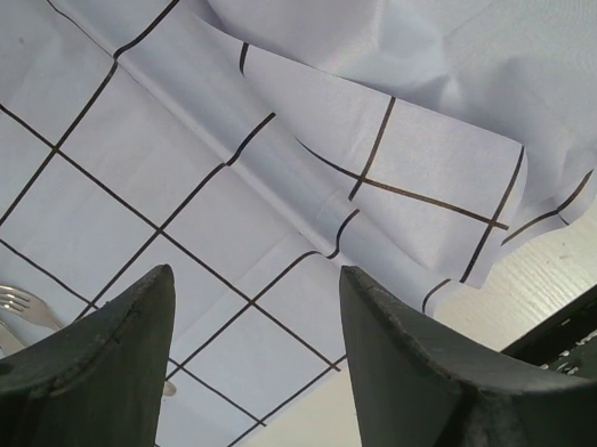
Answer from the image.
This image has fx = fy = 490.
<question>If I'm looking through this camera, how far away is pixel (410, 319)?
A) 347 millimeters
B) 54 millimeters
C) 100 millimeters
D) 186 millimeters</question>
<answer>C)</answer>
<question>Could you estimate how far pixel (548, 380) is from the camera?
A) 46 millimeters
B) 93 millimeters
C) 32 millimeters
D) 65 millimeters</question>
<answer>D)</answer>
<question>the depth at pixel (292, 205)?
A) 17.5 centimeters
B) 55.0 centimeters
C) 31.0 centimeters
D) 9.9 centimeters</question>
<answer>C)</answer>
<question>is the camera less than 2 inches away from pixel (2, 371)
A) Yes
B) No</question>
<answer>B)</answer>
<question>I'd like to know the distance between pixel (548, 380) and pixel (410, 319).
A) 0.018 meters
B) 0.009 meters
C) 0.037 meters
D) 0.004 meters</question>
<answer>C)</answer>
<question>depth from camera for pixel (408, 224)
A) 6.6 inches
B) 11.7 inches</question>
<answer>B)</answer>
